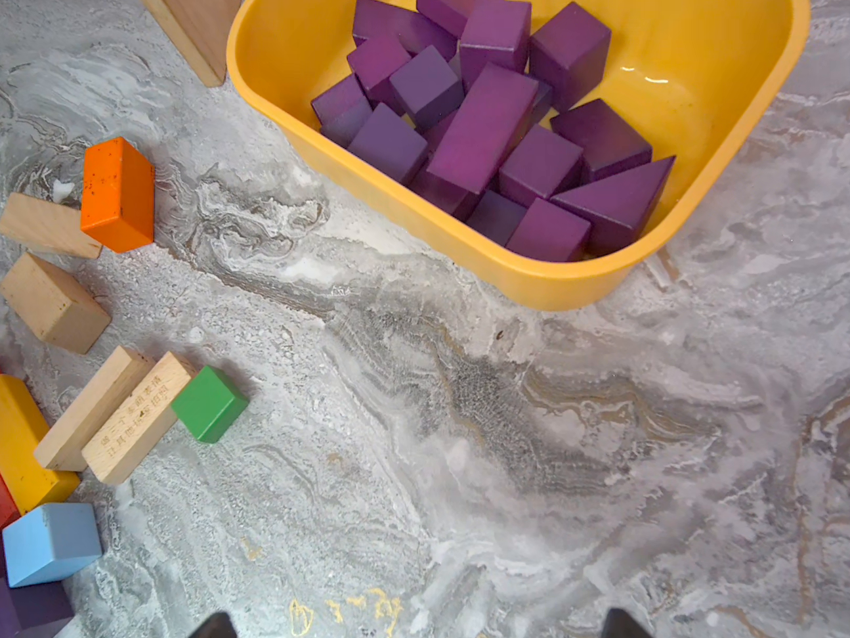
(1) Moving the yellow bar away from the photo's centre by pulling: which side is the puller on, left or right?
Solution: Left
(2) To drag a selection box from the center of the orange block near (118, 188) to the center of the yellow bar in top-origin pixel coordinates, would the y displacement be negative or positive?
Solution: Positive
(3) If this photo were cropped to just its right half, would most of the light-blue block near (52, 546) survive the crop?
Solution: No
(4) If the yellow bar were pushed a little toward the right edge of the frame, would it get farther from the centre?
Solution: No
